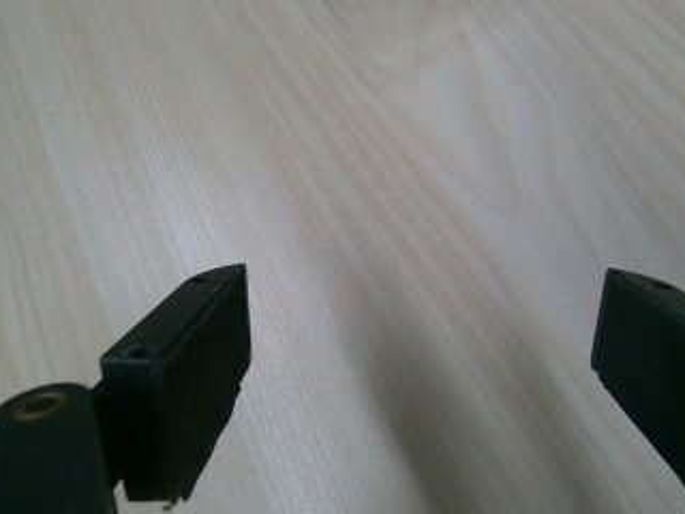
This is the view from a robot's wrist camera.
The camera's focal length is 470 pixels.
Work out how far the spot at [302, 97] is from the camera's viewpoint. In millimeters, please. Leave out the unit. 164
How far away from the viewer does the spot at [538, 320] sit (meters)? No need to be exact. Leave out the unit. 0.13
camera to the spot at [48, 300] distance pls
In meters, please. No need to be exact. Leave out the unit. 0.17
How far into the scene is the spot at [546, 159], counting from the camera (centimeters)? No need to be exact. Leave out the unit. 14
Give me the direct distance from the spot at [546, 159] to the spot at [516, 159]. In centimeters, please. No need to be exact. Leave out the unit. 1
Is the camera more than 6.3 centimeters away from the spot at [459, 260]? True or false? True
